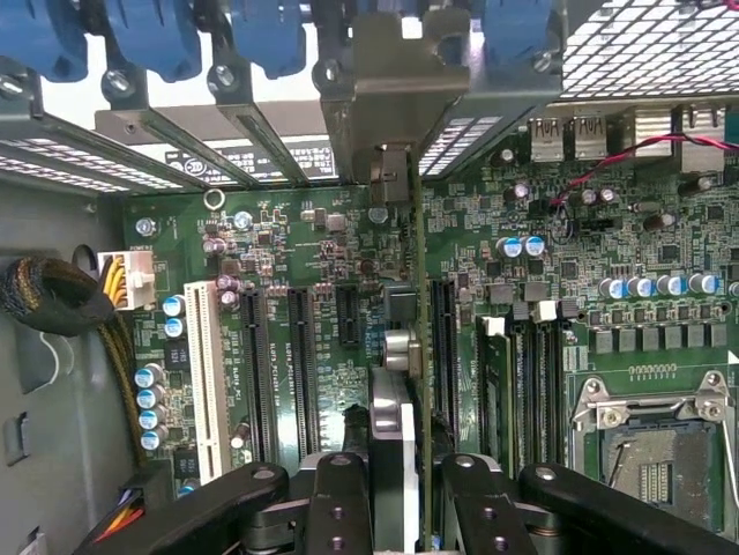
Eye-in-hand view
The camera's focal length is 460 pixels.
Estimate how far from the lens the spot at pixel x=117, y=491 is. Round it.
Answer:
approximately 19 centimeters
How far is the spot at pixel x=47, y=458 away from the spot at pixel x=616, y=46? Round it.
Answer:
approximately 21 centimeters
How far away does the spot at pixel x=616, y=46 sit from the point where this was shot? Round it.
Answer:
approximately 12 centimeters
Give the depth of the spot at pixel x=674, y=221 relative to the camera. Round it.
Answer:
approximately 20 centimeters
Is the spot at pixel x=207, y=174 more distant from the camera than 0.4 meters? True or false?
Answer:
false
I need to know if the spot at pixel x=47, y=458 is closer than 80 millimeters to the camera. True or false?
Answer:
false
